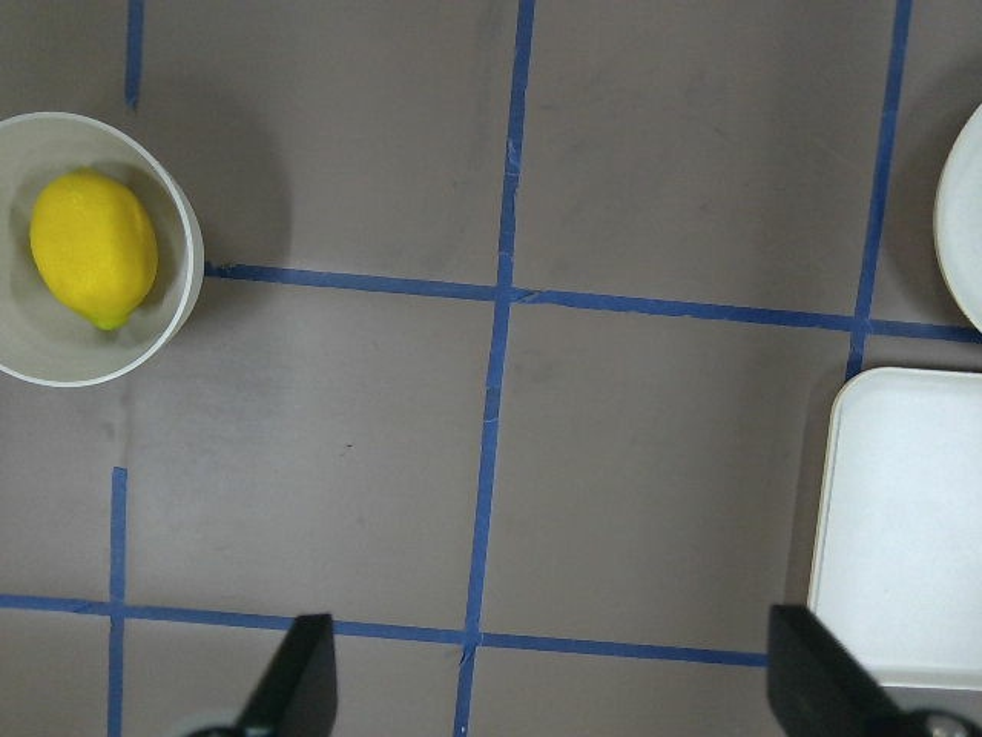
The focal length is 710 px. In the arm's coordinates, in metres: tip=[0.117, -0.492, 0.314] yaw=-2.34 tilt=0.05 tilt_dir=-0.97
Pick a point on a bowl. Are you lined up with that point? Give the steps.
Bowl: at (52, 346)
Going straight down, the gripper lands at: (509, 424)
Error right in the image ≈ -0.278 m
Error up in the image ≈ 0.062 m
Image right, in the arm's axes = (cos(yaw), sin(yaw)) = (cos(-2.34), sin(-2.34)) = (-0.696, -0.718)
Image up, in the arm's axes = (-sin(yaw), cos(yaw)) = (0.718, -0.696)
Move = error right × image right + error up × image up = -0.278 × (-0.696, -0.718) + 0.062 × (0.718, -0.696) = (0.238, 0.156) m
Target = tip + move = (0.117, -0.492) + (0.238, 0.156) = (0.355, -0.336) m
Distance to move = √(0.238² + 0.156²) = 0.285 m
Lined up (within 0.02 m)? 0.285 ≥ 0.02, so no
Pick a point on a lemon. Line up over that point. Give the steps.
Lemon: at (94, 241)
Going straight down, the gripper lands at: (509, 424)
Error right in the image ≈ -0.234 m
Error up in the image ≈ 0.121 m
Image right, in the arm's axes = (cos(yaw), sin(yaw)) = (cos(-2.34), sin(-2.34)) = (-0.696, -0.718)
Image up, in the arm's axes = (-sin(yaw), cos(yaw)) = (0.718, -0.696)
Move = error right × image right + error up × image up = -0.234 × (-0.696, -0.718) + 0.121 × (0.718, -0.696) = (0.250, 0.084) m
Target = tip + move = (0.117, -0.492) + (0.250, 0.084) = (0.367, -0.408) m
Distance to move = √(0.250² + 0.084²) = 0.264 m
Already lined up (within 0.02 m)? 0.264 ≥ 0.02, so no
